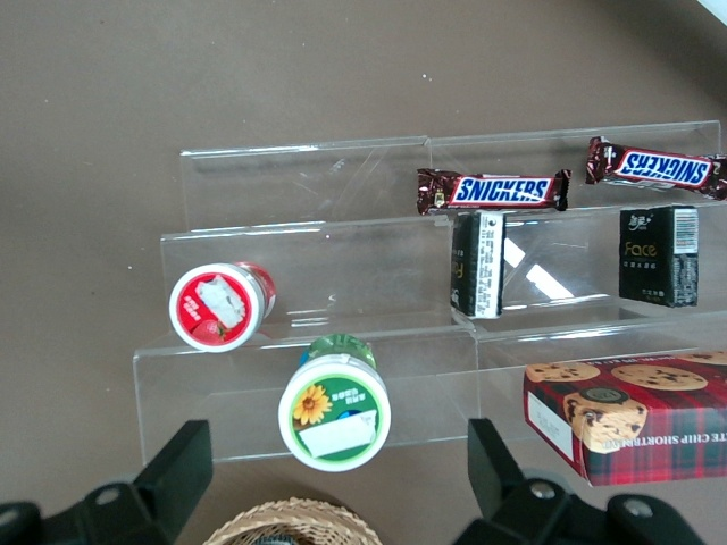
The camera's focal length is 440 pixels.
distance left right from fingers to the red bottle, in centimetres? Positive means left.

+8.2

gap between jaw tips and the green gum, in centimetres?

5.8

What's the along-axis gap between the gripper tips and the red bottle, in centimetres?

11.5

